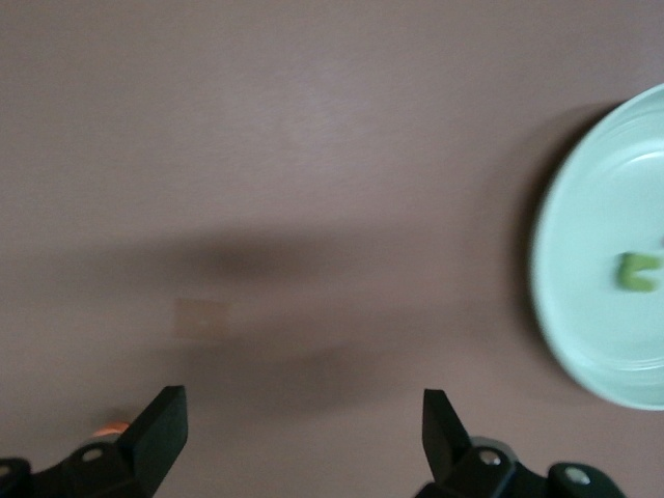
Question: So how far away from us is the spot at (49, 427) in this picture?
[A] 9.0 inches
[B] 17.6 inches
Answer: A

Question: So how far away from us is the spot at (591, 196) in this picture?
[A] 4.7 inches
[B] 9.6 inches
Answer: B

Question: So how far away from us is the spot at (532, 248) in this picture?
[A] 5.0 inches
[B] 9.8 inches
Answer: B

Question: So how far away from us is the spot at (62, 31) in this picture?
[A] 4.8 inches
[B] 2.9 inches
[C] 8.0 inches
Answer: C

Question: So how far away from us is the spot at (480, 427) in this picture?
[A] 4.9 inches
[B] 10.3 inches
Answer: B

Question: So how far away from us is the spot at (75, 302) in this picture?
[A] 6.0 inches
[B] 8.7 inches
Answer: B

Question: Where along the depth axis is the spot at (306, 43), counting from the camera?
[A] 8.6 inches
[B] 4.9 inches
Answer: A

